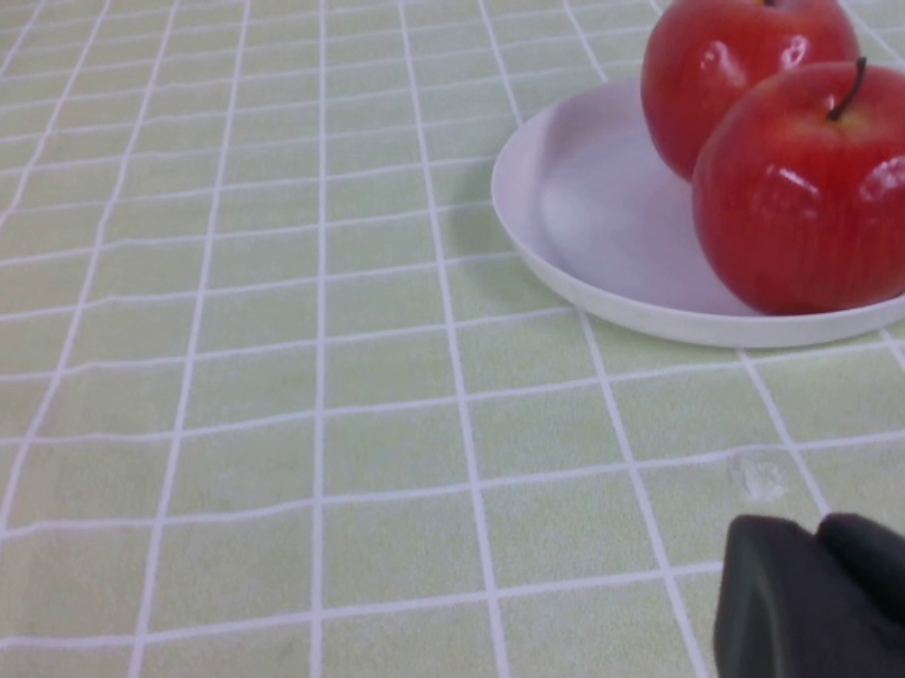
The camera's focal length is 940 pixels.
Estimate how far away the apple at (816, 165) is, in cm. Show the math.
Actual span ≈ 7.8 cm
Edges: (816, 64), (816, 312)
Span in pixels = 312 - 64 = 248 px
Depth = focal length · actual span / span in pixels = 940 · 7.8 / 248 = 29.6 cm
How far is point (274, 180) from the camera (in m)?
0.446
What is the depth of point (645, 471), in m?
0.286
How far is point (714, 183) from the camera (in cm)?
30.2
